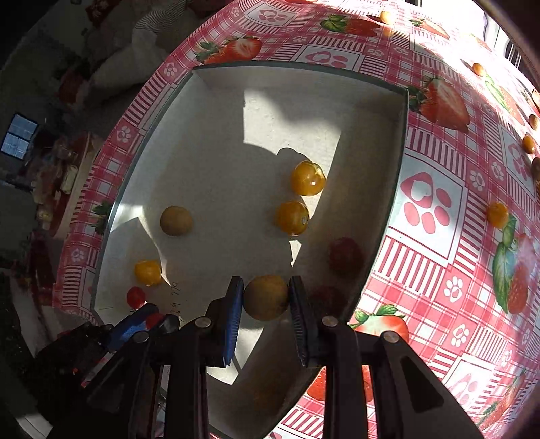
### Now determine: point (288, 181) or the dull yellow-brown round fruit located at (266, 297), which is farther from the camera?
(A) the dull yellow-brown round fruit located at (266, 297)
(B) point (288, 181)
(B) point (288, 181)

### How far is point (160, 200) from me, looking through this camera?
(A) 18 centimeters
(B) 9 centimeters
(A) 18 centimeters

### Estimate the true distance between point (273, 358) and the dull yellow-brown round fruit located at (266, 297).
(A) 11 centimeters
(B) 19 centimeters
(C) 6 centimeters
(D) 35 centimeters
(C) 6 centimeters

